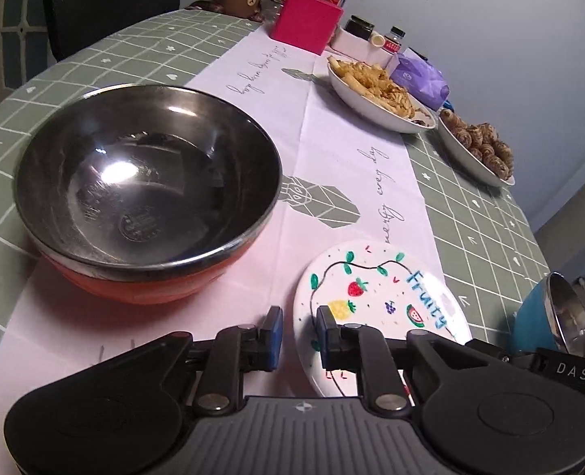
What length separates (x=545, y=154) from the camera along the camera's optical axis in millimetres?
874

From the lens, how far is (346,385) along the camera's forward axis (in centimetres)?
14.9

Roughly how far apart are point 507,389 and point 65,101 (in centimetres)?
36.1

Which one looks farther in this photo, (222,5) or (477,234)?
(222,5)

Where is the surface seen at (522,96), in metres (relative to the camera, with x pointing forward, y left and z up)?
(0.729, -0.783, 0.492)

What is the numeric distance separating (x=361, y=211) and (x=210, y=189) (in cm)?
14.1

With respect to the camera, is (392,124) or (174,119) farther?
(392,124)

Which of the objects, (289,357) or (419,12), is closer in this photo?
(289,357)

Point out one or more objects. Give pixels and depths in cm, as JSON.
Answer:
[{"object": "pale runner", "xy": [342, 182], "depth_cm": 27.6}, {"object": "purple packet", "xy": [419, 78], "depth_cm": 58.6}, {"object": "bench", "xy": [78, 76], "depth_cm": 24.2}]

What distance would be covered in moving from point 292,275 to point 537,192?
1.39 m

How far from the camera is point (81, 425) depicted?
0.140 ft

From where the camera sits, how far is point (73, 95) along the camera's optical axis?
221 mm

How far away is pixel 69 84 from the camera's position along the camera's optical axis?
22.9cm

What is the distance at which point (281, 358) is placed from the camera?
0.15 meters

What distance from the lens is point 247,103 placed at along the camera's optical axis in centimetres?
30.8

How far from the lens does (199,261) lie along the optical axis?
0.10 metres

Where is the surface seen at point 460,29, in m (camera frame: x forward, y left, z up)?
(0.621, -0.479, 0.609)

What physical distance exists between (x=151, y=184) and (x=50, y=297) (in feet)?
0.29
